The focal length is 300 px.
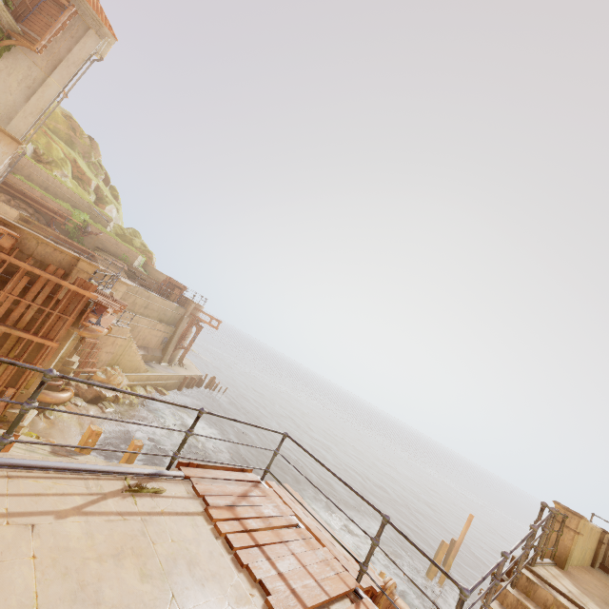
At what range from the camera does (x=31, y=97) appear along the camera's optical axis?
1670 centimetres

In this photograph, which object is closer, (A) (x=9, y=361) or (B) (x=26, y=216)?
(A) (x=9, y=361)

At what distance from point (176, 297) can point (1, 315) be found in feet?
72.2

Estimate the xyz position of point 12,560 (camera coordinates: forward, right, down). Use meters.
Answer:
(2.27, -2.17, 1.91)

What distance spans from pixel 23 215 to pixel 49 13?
36.6 ft

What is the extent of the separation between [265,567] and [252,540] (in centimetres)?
41

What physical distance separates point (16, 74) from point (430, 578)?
127 ft

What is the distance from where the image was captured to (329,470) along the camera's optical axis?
512cm

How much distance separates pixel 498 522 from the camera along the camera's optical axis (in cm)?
6738

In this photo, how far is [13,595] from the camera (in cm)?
208

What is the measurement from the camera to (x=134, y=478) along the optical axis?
12.8ft

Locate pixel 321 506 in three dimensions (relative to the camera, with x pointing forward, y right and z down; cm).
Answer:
(2512, 137, 1668)

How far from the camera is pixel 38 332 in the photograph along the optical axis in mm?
9570

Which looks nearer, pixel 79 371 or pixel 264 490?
pixel 264 490

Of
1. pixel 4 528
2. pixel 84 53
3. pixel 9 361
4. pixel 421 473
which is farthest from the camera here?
pixel 421 473

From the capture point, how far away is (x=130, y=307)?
78.6 feet

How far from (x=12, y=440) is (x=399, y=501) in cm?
4649

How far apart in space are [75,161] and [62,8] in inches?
748

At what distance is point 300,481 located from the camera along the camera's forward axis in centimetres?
2783

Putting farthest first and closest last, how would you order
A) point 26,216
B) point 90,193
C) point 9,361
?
point 90,193 > point 26,216 > point 9,361

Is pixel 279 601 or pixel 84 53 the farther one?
pixel 84 53

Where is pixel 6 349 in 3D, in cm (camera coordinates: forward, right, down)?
(915, -896, 136)

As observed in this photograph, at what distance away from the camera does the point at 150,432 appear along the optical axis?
2028 centimetres
